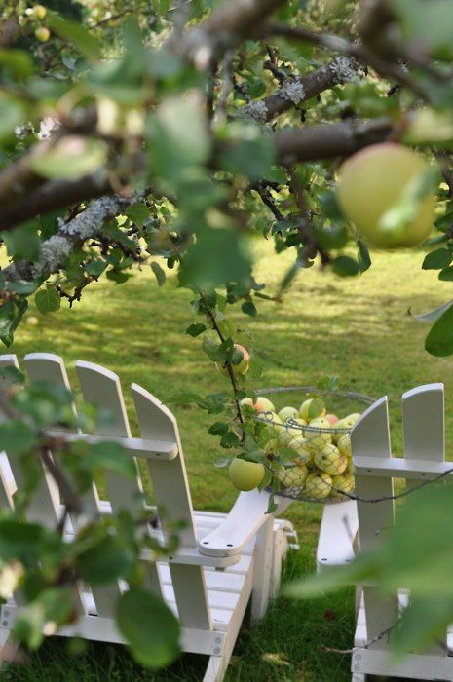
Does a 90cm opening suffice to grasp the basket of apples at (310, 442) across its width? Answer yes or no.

yes

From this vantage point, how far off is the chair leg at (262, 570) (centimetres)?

452.9cm

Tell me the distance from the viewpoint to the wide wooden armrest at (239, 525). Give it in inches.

163.8in

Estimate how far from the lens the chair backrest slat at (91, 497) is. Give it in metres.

4.229m

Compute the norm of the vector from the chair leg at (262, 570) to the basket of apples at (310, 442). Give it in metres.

0.438m

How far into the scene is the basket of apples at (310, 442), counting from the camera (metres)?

4.492m

